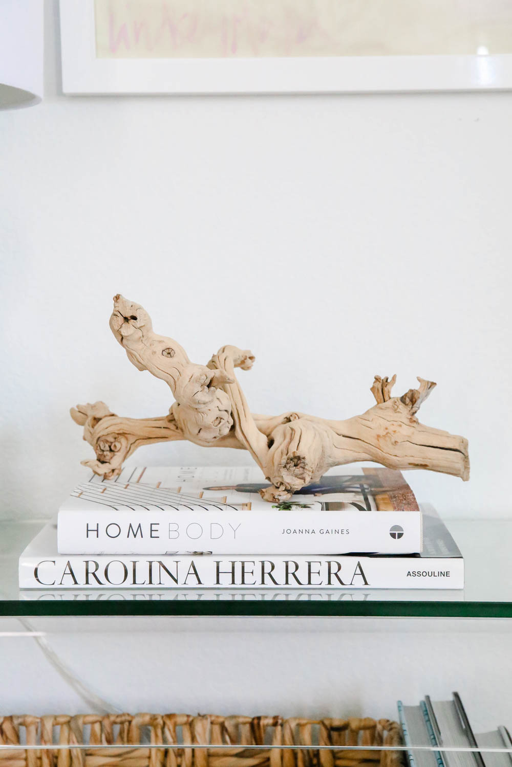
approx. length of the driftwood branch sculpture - 12.1 inches.
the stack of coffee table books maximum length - 12.1 inches.
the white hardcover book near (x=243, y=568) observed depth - 30.9 inches.
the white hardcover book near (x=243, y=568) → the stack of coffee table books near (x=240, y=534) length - 1.0 inches.
